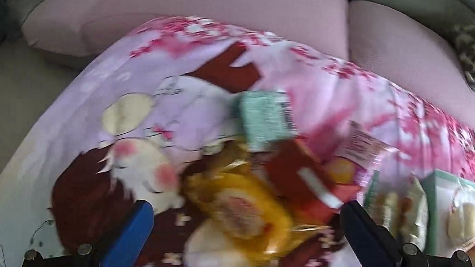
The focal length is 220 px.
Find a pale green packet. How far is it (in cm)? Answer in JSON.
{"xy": [264, 120], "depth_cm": 21.2}
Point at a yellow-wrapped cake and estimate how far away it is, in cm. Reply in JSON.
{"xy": [239, 212], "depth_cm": 15.5}
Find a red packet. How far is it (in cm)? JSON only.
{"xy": [300, 176], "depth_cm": 17.8}
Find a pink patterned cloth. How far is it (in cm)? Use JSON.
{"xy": [76, 114], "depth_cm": 22.3}
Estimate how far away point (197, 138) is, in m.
0.219
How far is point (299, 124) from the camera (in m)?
0.242
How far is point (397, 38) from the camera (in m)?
0.427
